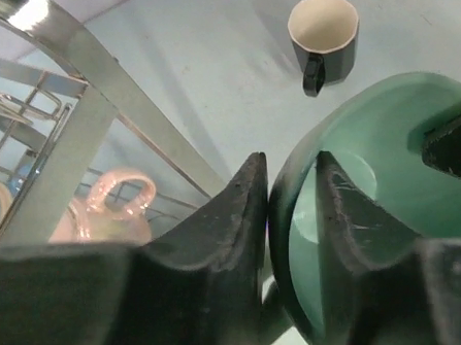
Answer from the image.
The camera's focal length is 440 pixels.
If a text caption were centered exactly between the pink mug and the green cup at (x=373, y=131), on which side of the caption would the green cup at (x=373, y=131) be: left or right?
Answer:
right
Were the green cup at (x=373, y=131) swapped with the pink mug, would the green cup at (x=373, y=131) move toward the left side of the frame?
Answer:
yes
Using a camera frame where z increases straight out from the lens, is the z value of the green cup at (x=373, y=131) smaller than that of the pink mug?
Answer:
yes
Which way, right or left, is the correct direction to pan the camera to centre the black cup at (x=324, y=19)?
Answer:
right
